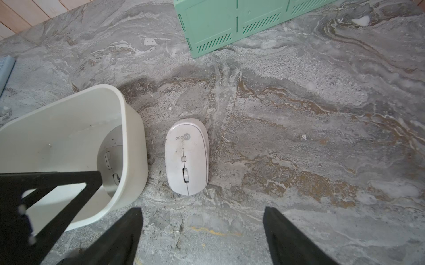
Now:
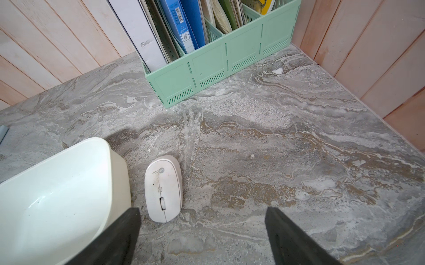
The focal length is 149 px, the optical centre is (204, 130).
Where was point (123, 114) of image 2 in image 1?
[140, 60]
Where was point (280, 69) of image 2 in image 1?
[366, 18]
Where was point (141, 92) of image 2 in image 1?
[163, 32]
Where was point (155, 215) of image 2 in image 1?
[176, 186]
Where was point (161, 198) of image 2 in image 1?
[184, 169]
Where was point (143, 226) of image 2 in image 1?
[161, 192]
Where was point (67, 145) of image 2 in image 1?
[77, 88]
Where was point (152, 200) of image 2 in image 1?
[173, 169]
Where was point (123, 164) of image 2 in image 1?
[140, 121]
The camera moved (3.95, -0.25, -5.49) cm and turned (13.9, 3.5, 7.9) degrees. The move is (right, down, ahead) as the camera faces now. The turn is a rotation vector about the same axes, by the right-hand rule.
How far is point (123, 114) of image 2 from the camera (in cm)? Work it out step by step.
Same point in image 1: (140, 60)
Lens distortion: small, but non-square pixels can throw off triangulation
Depth ≈ 37.1 cm
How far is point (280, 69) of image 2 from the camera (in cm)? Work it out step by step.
Same point in image 1: (366, 18)
Lens distortion: small, but non-square pixels can throw off triangulation
Depth ≈ 32.5 cm
